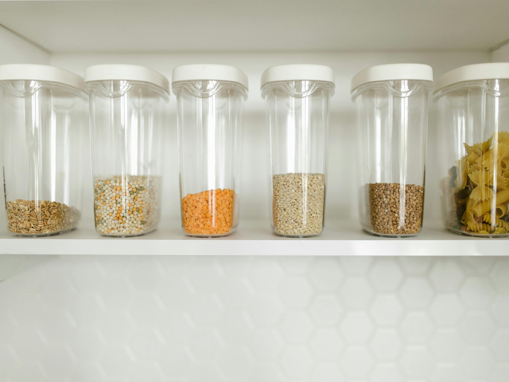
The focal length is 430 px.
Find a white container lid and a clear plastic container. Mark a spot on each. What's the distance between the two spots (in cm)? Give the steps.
White container lid: pixel (482, 74), depth ≈ 56.4 cm
Clear plastic container: pixel (481, 146), depth ≈ 58.3 cm
Difference in the image plane ≈ 9.4 cm
Depth difference = 58.3 - 56.4 = 1.9 cm
Distance = √(difference in the image plane² + depth difference²) = √(9.4² + 1.9²) = 9.6 cm
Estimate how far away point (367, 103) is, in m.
0.61
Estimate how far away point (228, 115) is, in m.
0.61
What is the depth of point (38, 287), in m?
0.77
